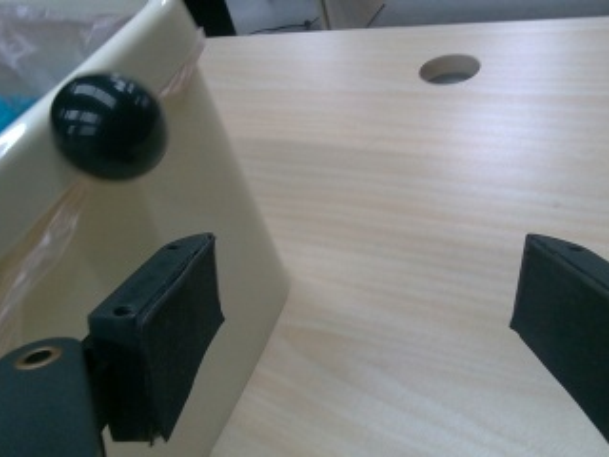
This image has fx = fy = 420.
Along the viewing direction, how far away is the surface at (x=373, y=412)?
A. 17.9 centimetres
B. 10.4 centimetres
Answer:
A
Let me know the depth of the black knob at pixel (x=105, y=124).
A. 5.3 centimetres
B. 9.9 centimetres
Answer:
B
Given the surface at (x=585, y=109) and the surface at (x=522, y=75), return the one closer to the camera.
A. the surface at (x=522, y=75)
B. the surface at (x=585, y=109)
Answer:
B
I need the actual distance from the surface at (x=585, y=109) to the black knob at pixel (x=105, y=124), not the on-screen one.
A. 94.3 centimetres
B. 29.2 centimetres
C. 52.5 centimetres
Answer:
B
Along the viewing direction, how far away is the surface at (x=451, y=212)?
A. 4.2 centimetres
B. 24.0 centimetres
C. 13.4 centimetres
D. 7.5 centimetres
Answer:
B
